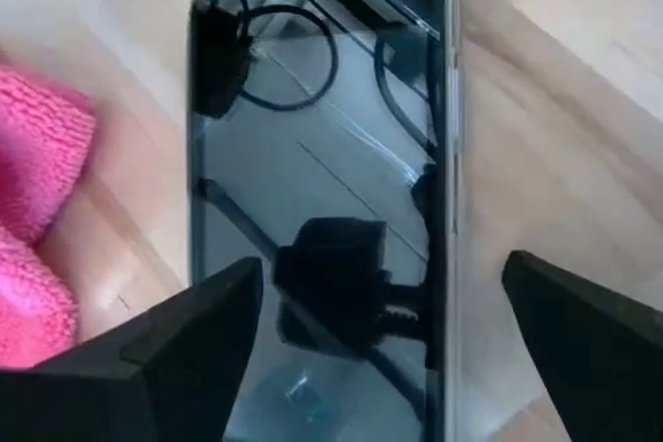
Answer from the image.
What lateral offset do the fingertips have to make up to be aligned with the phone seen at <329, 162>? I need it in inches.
Left by 0.7 inches
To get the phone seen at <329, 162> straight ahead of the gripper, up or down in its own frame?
Up
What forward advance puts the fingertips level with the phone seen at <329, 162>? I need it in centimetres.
0.9 centimetres
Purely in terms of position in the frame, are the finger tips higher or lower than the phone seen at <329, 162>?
Lower
